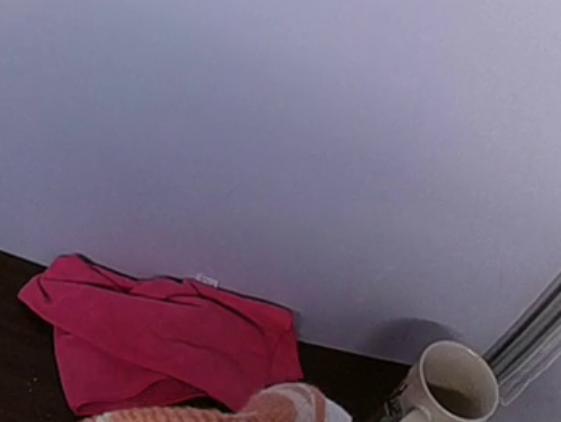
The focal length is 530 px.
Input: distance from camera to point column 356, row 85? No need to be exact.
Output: Roughly 0.42 metres
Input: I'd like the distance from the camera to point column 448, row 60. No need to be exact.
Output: Roughly 0.40 metres
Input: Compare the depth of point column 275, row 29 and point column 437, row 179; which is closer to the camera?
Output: Point column 275, row 29
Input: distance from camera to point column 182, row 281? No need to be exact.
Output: Roughly 0.56 metres
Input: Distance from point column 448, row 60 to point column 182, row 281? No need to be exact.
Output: Roughly 0.35 metres
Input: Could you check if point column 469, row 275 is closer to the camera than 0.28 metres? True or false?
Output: False
